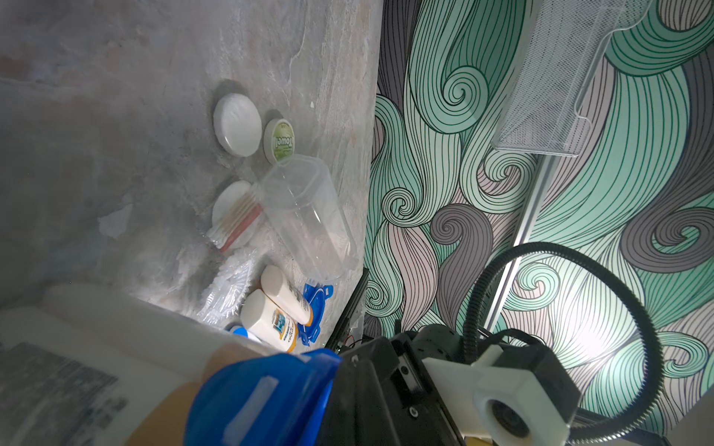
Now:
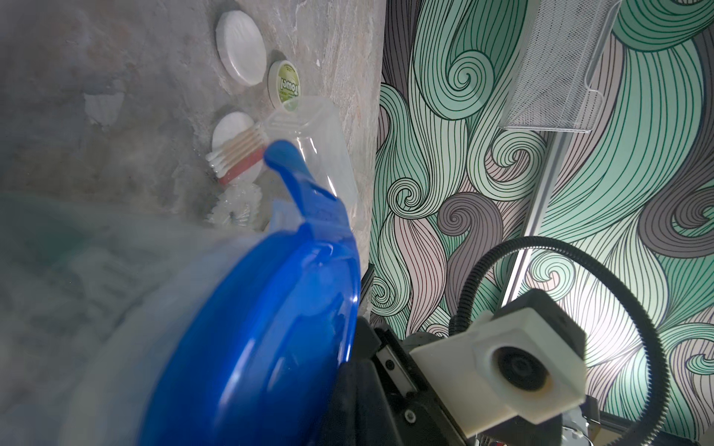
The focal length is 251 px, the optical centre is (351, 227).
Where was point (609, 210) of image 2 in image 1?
[594, 226]
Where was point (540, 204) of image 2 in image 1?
[529, 217]
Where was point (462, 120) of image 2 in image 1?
[456, 135]
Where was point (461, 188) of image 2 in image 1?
[453, 200]
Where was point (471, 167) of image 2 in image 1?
[464, 180]
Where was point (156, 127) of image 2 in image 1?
[161, 222]
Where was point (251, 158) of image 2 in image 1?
[248, 219]
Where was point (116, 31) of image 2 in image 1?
[124, 153]
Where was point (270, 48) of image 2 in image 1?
[265, 111]
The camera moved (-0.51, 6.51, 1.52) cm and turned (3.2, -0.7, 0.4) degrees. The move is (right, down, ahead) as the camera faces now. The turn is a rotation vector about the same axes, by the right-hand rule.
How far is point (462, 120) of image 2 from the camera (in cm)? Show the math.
In image 1: (456, 135)
Lens distortion: small, but non-square pixels can throw off triangulation
Estimated depth: about 62.6 cm
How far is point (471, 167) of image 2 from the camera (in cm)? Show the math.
In image 1: (464, 180)
Lens distortion: small
Corrected for the turn = (464, 180) rotated by (-3.2, 0.7, -0.4) degrees = (466, 193)
Parallax in y = 193 - 167 = 26 px
Pixels from centre = 193 - 227 = -34 px
Depth = (focal length * move down - pixels from centre * move ahead) / parallax = (251 * 6.51 - (-34) * 1.52) / 26 = (1634.01 - (-51.68)) / 26 = 1685.69 / 26 = 64.8 cm
